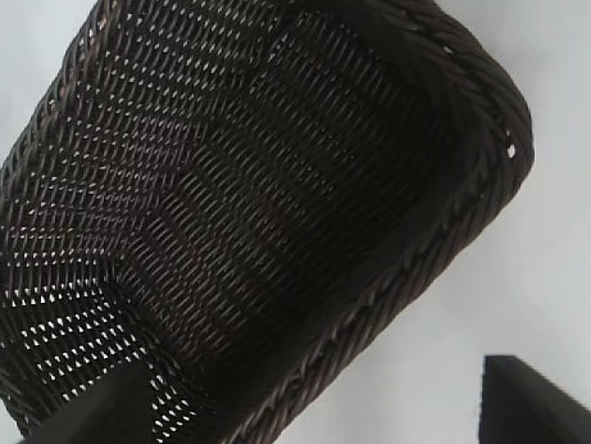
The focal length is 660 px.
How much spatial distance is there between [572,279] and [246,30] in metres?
0.204

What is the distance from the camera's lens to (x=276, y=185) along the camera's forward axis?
359mm

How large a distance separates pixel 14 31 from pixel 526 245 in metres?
0.365

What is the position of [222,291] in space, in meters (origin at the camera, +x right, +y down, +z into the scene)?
(-0.042, 0.040, 0.378)

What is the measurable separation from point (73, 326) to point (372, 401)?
0.171 metres

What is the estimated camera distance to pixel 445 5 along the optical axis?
0.327m

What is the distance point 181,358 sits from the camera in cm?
39.3

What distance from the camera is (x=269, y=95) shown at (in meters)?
0.361

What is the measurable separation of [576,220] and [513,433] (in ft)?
0.718

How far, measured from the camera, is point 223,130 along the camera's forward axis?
1.228ft

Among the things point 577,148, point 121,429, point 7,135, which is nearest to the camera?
point 121,429

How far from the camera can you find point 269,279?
364 millimetres

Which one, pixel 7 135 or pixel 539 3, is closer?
pixel 539 3

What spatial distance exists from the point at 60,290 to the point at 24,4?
0.209 m

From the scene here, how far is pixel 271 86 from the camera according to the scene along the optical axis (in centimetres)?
36.1

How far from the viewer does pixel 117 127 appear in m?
0.339

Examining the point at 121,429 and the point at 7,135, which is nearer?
the point at 121,429

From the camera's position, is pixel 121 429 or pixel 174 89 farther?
pixel 174 89

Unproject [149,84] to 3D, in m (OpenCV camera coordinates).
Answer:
(-0.074, -0.069, 0.335)

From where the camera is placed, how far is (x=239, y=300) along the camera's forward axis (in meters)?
0.373

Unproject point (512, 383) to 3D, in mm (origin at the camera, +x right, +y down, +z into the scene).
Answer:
(35, 26, 105)

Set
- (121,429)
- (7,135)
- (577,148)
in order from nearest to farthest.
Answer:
(121,429) < (577,148) < (7,135)

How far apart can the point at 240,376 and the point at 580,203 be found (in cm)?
19.8
